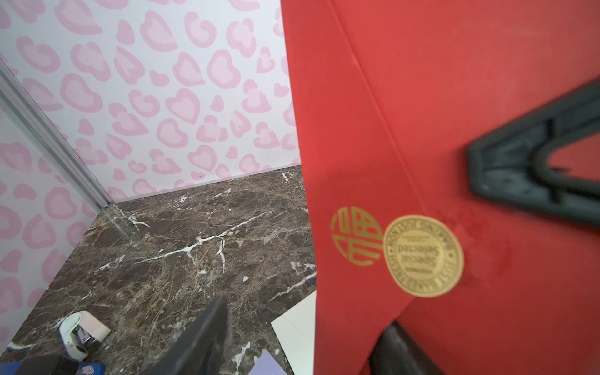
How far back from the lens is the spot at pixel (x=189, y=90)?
46.5 cm from the camera.
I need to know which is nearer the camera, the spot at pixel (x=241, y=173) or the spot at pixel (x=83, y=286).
The nearer one is the spot at pixel (x=83, y=286).
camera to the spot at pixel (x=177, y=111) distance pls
Roughly 48.2 cm.
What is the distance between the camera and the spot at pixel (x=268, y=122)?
53.7 cm or so.
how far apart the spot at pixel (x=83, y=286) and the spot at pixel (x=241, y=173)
It comes to 38.2 cm.
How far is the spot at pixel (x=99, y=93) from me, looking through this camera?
Maybe 43.5 cm.
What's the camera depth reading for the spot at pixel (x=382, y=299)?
It's roughly 6.6 cm from the lens.
